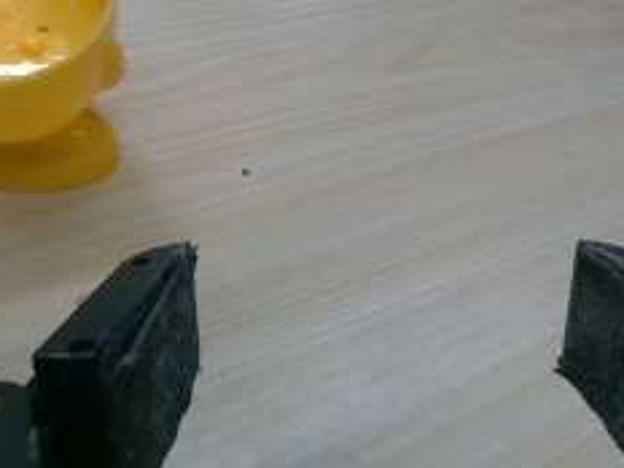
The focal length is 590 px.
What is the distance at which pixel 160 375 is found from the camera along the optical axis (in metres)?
0.083

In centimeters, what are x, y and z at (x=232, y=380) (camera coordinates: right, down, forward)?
(-2.0, 3.8, 15.2)

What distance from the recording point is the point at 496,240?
0.642 ft

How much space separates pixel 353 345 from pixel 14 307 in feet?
0.301

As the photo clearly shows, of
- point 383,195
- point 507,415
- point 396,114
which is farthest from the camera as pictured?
point 396,114

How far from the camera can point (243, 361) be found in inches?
6.14

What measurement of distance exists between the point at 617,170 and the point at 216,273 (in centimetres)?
16.5

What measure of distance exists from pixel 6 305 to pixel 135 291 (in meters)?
0.097

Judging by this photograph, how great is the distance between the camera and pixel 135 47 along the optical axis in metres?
0.243

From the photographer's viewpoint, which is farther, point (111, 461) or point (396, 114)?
point (396, 114)

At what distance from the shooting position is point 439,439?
147 mm

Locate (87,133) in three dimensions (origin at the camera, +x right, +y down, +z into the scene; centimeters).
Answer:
(-7.1, -3.2, 18.9)

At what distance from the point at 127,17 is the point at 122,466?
230 millimetres

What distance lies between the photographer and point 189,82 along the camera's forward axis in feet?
0.759

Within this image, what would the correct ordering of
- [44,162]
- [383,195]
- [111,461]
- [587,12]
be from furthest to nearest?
1. [587,12]
2. [383,195]
3. [44,162]
4. [111,461]

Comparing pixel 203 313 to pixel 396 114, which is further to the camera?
pixel 396 114

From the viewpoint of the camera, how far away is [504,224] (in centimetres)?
20.1

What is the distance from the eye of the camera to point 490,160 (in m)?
0.223

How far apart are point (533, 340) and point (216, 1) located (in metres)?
0.207

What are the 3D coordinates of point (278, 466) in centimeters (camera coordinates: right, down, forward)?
(-0.8, 5.5, 13.9)

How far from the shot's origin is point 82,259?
0.563ft

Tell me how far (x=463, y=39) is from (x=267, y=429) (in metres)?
0.216

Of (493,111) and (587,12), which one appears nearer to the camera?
(493,111)
